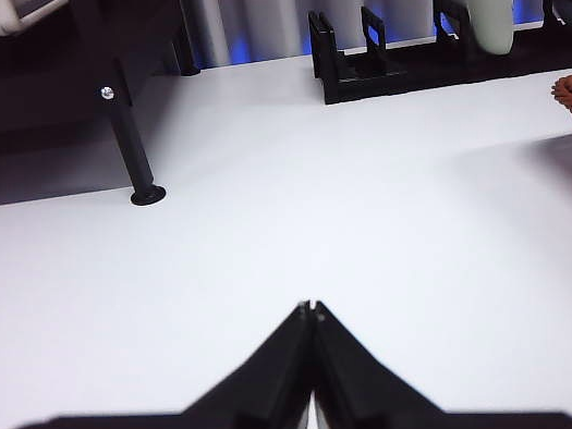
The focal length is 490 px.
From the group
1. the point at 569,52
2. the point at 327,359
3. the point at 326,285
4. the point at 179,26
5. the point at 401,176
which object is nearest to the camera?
the point at 327,359

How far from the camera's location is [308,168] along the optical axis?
439mm

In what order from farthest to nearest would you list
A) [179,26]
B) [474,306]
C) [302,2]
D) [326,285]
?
[302,2] > [179,26] > [326,285] > [474,306]

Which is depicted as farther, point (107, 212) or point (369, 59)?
point (369, 59)

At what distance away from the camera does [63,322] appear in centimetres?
30.5

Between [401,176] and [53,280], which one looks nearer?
[53,280]

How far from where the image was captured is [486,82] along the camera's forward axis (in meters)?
0.561

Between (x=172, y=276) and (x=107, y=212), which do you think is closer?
(x=172, y=276)

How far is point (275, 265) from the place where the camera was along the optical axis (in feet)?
1.071

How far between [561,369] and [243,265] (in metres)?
0.193

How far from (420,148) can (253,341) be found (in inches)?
10.12

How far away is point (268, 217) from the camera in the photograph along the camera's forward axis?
0.378 metres

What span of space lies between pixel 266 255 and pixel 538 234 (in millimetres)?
179

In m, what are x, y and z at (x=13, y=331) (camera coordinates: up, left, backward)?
(-0.070, 0.162, -0.305)

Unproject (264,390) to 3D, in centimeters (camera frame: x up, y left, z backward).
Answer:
(-3.0, 0.4, -8.5)

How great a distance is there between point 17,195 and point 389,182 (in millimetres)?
335

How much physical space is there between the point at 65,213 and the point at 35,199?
0.051m

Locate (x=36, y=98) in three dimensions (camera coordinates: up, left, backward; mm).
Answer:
(81, 174, -358)

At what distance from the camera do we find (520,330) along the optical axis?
0.823 ft

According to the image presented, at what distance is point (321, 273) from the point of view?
0.312 metres

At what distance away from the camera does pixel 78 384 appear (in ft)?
0.862

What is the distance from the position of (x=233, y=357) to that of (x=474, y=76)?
0.453 metres

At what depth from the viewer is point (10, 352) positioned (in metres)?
0.290
